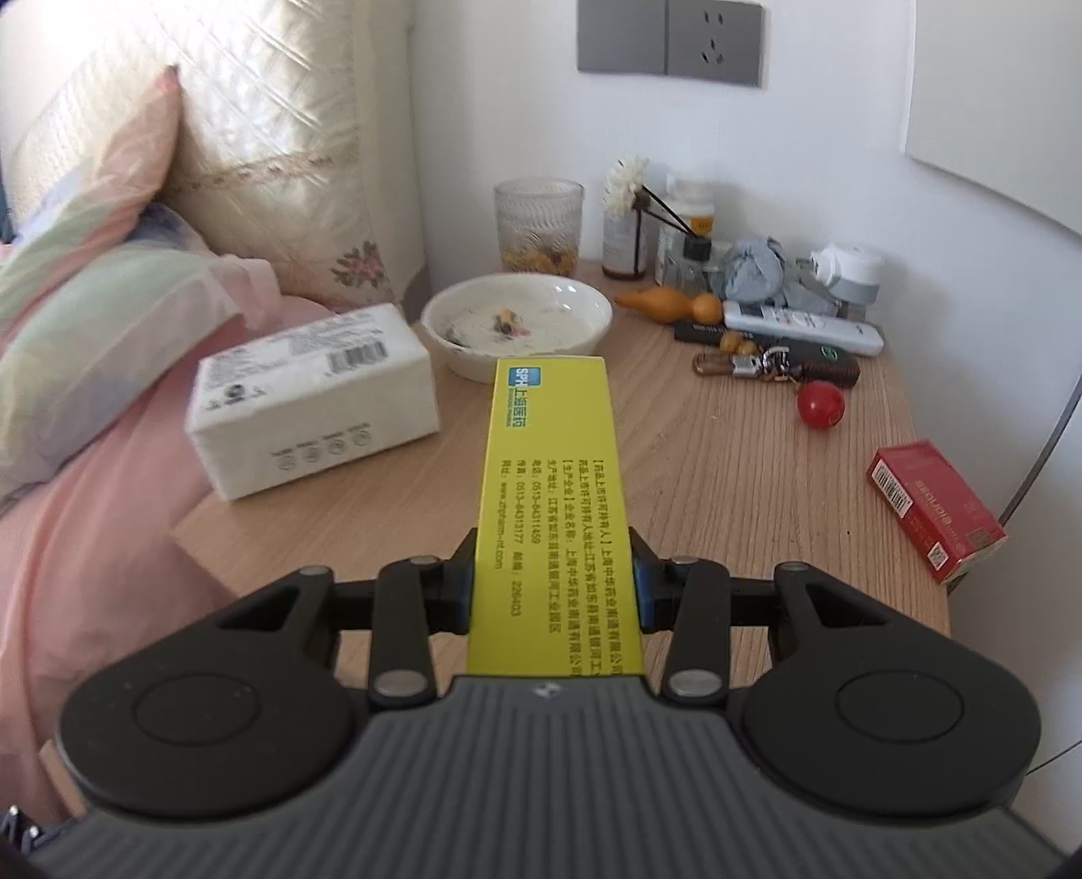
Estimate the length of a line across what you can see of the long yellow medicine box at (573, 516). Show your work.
Real size ≈ 3.7 cm
Opposite edges: (479, 516), (626, 516)
Size in the image = 626 - 479 = 147 px
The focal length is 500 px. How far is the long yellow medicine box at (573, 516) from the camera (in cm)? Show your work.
Distance from the camera = focal length * real size / size in the image = 500 * 3.7 / 147 = 12.6 cm
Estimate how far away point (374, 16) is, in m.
0.35
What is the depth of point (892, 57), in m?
0.28
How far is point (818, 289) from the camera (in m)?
0.40
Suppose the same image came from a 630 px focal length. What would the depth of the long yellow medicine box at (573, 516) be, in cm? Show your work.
Distance from the camera = focal length * real size / size in the image = 630 * 3.7 / 147 = 15.9 cm
